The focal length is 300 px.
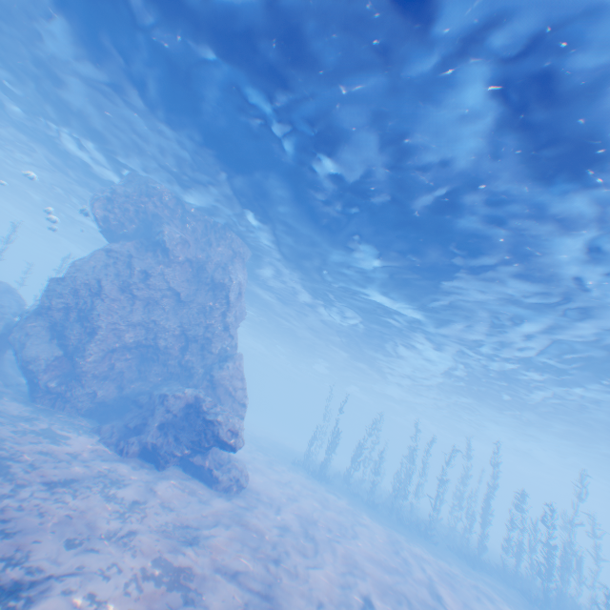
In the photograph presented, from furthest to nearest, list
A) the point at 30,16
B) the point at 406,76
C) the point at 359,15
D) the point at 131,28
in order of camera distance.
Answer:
1. the point at 30,16
2. the point at 131,28
3. the point at 406,76
4. the point at 359,15

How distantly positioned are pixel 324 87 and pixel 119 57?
8.08 metres

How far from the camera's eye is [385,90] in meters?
8.34

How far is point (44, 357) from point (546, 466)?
66.1m

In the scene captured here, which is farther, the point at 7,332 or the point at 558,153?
the point at 7,332

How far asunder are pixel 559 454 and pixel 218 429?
45.6m

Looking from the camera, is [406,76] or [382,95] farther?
[382,95]

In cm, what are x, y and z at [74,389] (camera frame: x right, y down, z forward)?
(-1052, 386, 1395)

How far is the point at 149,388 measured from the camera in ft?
50.9

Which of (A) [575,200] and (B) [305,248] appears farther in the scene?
(B) [305,248]

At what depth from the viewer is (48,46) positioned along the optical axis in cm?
1209

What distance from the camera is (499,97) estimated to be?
7418 mm

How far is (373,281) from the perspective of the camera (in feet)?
59.9

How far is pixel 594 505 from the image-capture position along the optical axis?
67.7m

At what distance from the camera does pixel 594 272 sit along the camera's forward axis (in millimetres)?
10898

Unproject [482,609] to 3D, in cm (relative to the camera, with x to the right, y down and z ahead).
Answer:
(773, 1324, 1326)

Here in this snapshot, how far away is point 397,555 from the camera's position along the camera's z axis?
15.3 m

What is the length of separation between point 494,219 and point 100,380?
1835 centimetres

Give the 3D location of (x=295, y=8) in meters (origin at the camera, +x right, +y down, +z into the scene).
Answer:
(-0.22, -7.31, 7.51)

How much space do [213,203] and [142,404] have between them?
1136cm

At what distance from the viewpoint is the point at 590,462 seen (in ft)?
116

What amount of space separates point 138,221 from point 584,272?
21.6 metres

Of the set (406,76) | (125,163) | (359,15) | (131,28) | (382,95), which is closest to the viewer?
(359,15)
